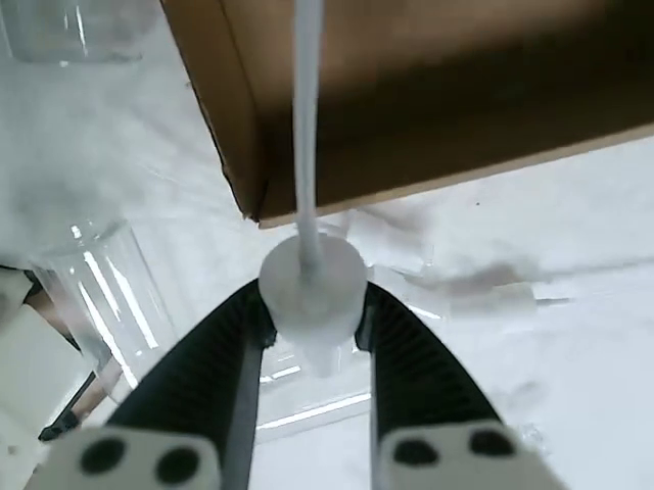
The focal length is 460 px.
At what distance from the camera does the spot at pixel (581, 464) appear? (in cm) Roughly 28.8 centimeters
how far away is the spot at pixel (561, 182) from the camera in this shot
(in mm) Roughly 207 millimeters
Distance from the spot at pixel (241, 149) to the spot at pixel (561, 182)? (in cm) Roughly 14.4 centimeters
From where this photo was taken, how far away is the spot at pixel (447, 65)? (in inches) Roughly 7.1 inches
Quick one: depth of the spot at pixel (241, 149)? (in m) Roughly 0.149 meters
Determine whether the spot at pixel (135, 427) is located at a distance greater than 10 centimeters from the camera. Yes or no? No
